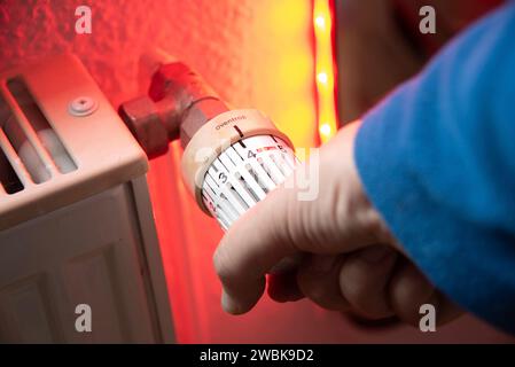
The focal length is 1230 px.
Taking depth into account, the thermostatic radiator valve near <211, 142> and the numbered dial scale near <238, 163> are 1.8 centimeters apart.
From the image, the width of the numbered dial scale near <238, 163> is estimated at 4.7 centimeters.
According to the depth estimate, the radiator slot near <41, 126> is 57.8 centimeters from the camera.
